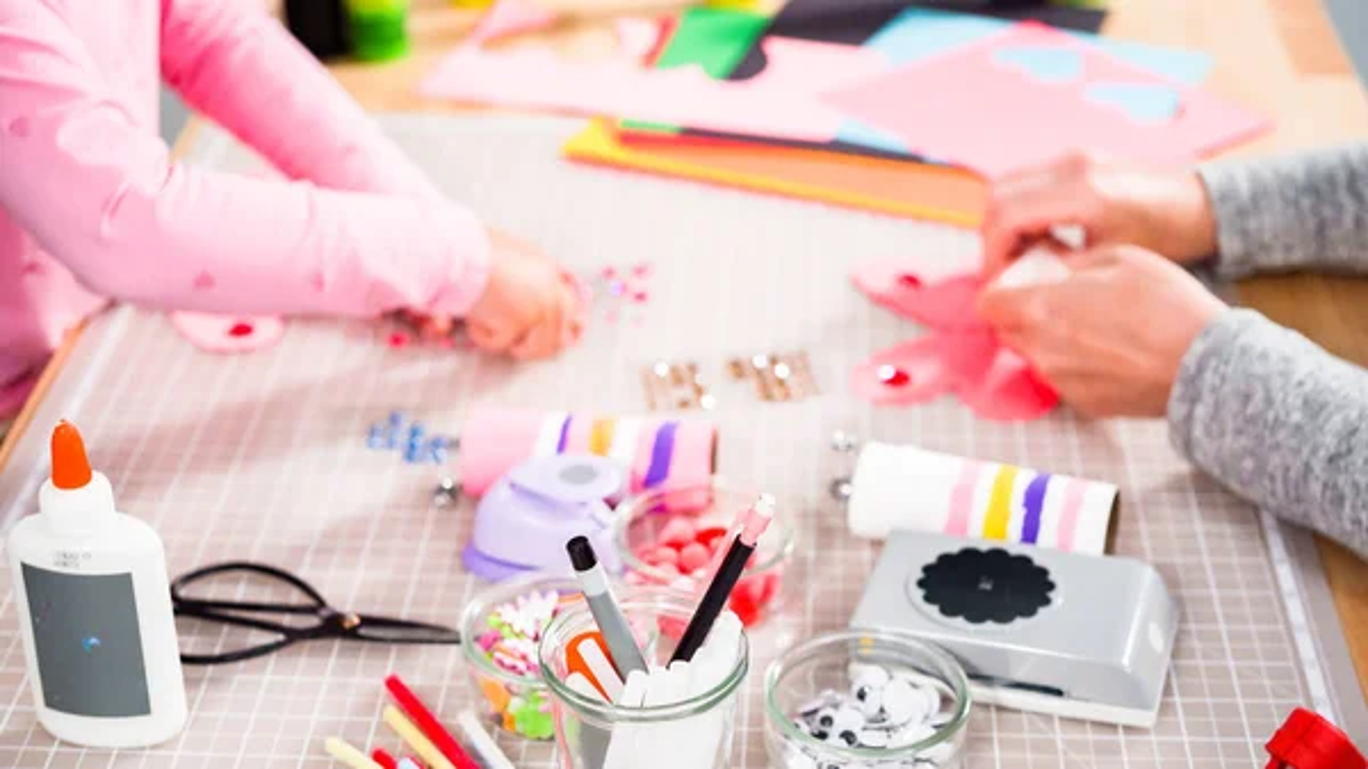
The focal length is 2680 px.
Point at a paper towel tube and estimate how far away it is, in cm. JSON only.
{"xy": [976, 500], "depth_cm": 128.4}
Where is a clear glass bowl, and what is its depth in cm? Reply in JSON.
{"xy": [714, 519], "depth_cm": 130.4}
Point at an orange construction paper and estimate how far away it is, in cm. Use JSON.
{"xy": [796, 176], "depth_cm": 164.6}
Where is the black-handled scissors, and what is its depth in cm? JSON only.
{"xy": [290, 633], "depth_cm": 123.6}
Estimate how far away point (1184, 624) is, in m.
1.247
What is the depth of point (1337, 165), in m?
1.517
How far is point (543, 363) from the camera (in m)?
1.462
